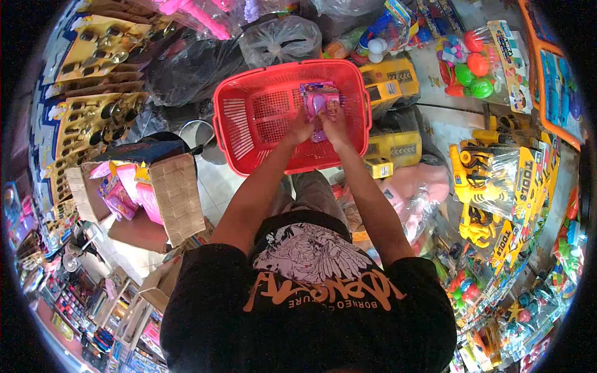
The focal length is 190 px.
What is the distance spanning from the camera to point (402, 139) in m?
0.921

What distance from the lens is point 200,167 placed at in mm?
1362

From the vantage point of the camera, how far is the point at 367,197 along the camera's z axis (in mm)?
396

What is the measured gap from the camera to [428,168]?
95.8 centimetres

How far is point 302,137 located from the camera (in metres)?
0.488

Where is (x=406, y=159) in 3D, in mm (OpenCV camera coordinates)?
(605, -158, 958)

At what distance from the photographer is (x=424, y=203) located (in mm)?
701

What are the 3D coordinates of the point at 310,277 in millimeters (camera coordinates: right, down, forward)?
(18, 145, 286)

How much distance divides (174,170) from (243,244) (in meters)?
0.300

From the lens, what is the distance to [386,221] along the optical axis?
361 mm

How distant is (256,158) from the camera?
2.139 ft

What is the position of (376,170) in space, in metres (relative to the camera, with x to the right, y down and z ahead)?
(0.391, -0.086, 0.918)

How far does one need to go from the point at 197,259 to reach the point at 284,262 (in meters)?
0.151

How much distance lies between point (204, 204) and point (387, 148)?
144.1 cm

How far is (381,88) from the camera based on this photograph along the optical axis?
696mm

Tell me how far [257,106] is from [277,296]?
0.624 m
